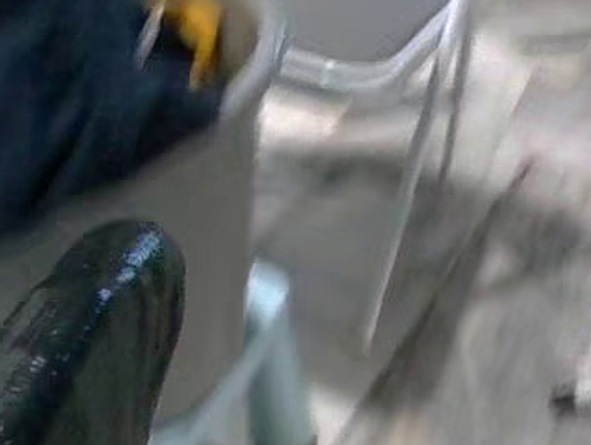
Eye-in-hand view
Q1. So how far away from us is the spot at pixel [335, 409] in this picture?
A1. approx. 36.0 in

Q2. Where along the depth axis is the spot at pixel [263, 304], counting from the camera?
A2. approx. 26.5 in

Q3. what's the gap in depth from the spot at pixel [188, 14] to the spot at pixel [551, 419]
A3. approx. 14.2 in

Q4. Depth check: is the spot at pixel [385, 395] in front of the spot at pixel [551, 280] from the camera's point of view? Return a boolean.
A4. true

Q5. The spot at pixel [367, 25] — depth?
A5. approx. 32.3 in

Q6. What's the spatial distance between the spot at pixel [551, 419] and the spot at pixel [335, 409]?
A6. approx. 11.7 in

